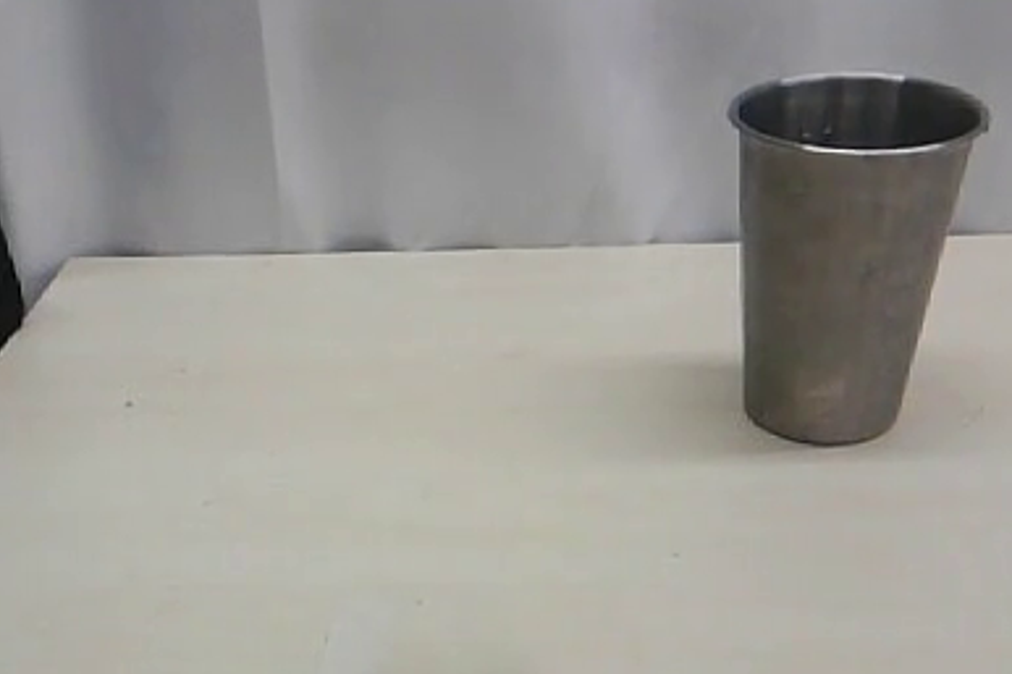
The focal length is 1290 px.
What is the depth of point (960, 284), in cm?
62.5
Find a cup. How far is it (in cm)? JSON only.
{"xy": [850, 253], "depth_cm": 45.6}
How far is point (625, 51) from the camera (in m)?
0.628
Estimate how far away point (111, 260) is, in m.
0.704
